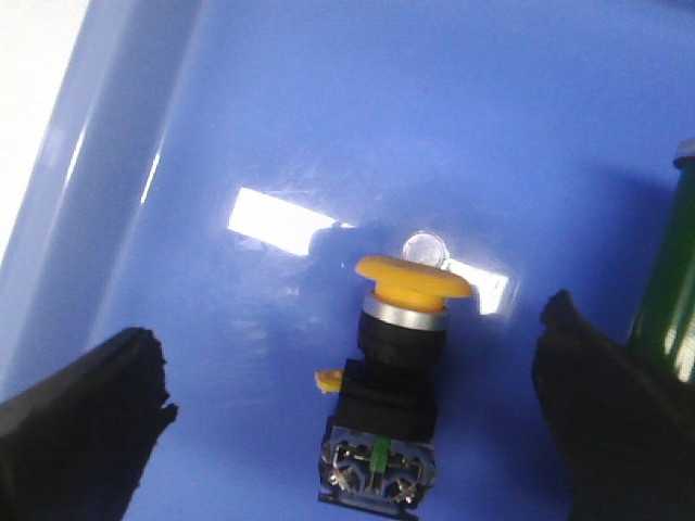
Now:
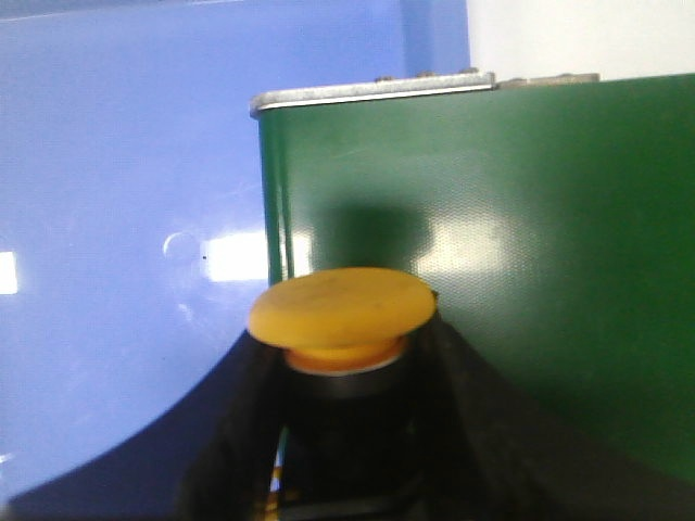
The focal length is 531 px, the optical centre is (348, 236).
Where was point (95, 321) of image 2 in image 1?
[297, 293]
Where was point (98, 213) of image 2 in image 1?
[350, 171]
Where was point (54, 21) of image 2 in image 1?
out of view
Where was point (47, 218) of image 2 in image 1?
[289, 153]
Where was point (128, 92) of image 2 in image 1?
[442, 47]
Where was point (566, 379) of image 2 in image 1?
out of view
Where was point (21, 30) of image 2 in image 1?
out of view
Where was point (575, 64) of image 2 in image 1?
out of view
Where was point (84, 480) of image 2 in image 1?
on the gripper
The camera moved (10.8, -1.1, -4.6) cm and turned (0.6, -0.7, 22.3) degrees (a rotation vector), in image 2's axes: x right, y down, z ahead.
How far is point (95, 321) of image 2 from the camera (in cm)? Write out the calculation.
In image 1: (297, 293)
Lens distortion: small
Corrected for the turn = (297, 293) rotated by (-0.6, 0.7, -22.3) degrees = (330, 312)
Disparity in x = 330 - 95 = 235 px
Pixels from centre = 330 - 348 = -18 px
Depth = (focal length * move right - pixels from centre * move ahead) / disparity = (531 * 10.8 - (-18) * (-4.6)) / 235 = (5734.8 - 82.8) / 235 = 5652 / 235 = 24.1 cm
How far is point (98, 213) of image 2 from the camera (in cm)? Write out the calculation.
In image 1: (350, 171)
Lens distortion: small
Corrected for the turn = (350, 171) rotated by (-0.6, 0.7, -22.3) degrees = (333, 179)
Disparity in x = 333 - 98 = 235 px
Pixels from centre = 333 - 348 = -15 px
Depth = (focal length * move right - pixels from centre * move ahead) / disparity = (531 * 10.8 - (-15) * (-4.6)) / 235 = (5734.8 - 69) / 235 = 5665.8 / 235 = 24.1 cm
